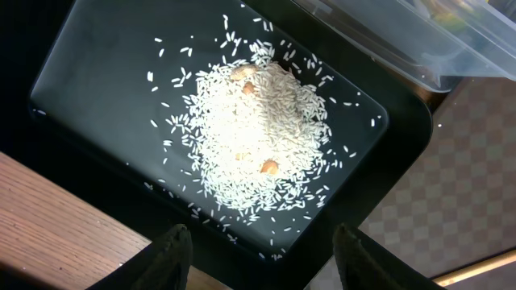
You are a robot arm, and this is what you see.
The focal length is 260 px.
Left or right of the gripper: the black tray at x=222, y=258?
Left for the black tray at x=222, y=258.
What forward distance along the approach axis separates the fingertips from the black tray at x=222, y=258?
Around 8.2 cm forward.
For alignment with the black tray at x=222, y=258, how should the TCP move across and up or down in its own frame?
Shift 3.0 cm left and 10.8 cm down.
